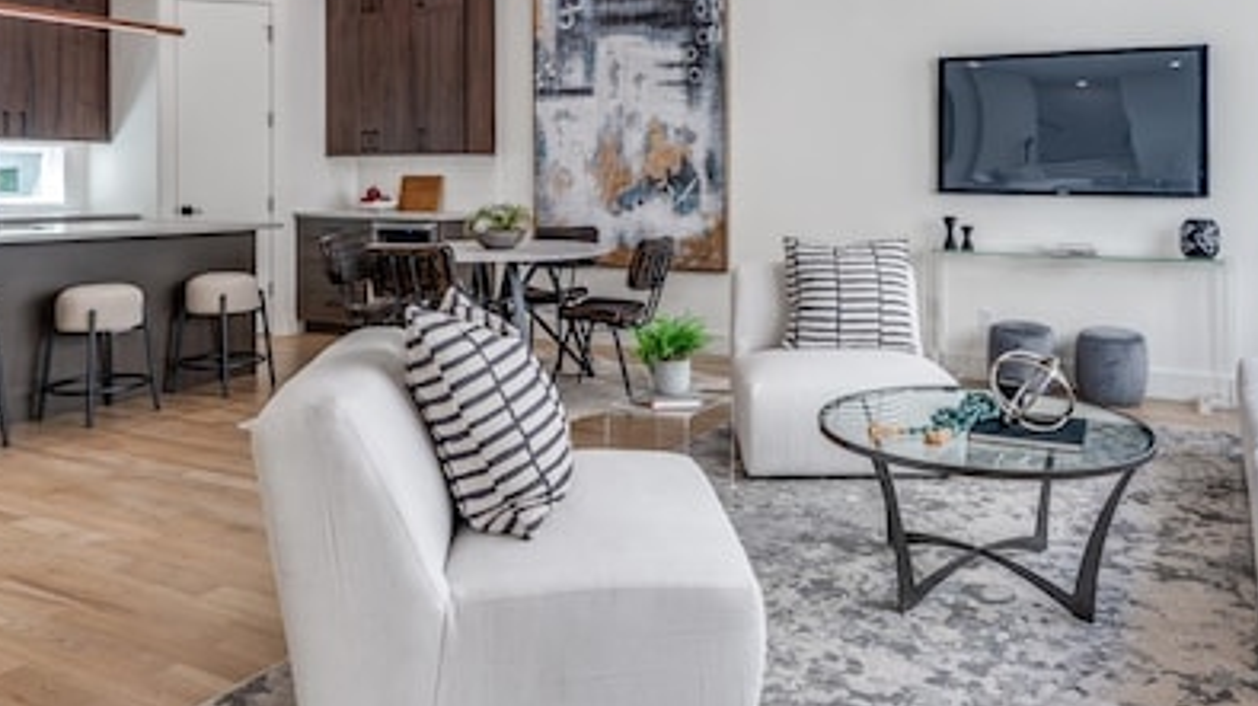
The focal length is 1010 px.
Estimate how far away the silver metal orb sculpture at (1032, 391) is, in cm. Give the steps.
Edges: (989, 390), (1073, 390)
True span ≈ 23.8 cm
Apparent span = 1073 − 989 = 84 px
Distance from the camera = focal length × true span / apparent span = 1010 × 23.8 / 84 = 286.2 cm
